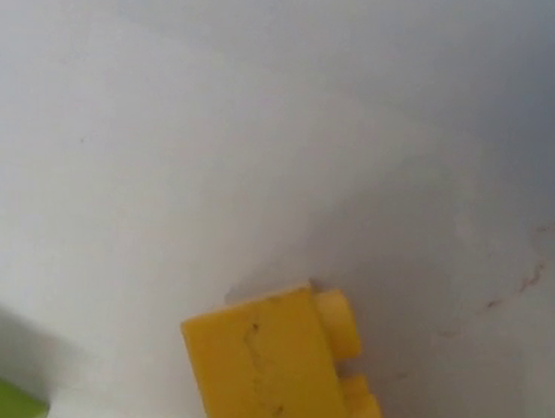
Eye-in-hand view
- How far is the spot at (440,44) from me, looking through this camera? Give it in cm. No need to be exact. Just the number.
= 11
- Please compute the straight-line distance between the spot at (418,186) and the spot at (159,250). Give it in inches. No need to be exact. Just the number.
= 2
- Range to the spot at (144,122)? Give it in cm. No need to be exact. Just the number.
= 12
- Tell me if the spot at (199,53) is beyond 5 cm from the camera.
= Yes.
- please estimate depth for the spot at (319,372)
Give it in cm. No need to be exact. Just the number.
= 8
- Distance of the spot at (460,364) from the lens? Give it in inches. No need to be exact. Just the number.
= 4
